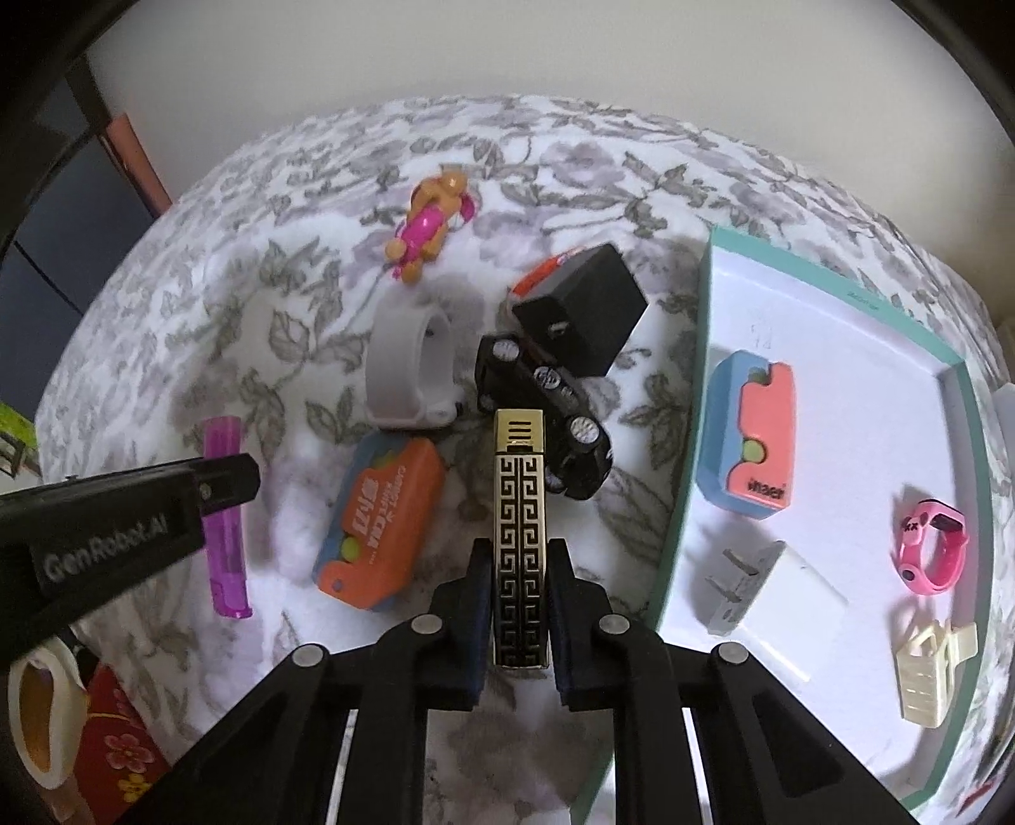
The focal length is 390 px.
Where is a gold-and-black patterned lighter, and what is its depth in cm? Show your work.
Location: (519, 499)
Edge pixels: (494, 538), (545, 537)
Apparent size = sqrt((545 - 494)^2 + (538 - 537)^2) = 51 px
Physical size ≈ 1.4 cm
Distance from the camera = focal length * physical size / apparent size = 390 * 1.4 / 51 = 10.7 cm
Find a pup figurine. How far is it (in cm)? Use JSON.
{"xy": [438, 198], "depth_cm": 19.2}
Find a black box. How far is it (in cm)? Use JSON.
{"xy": [583, 313], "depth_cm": 14.3}
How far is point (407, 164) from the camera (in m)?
0.271
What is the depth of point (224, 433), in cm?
12.4
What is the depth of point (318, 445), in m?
0.172
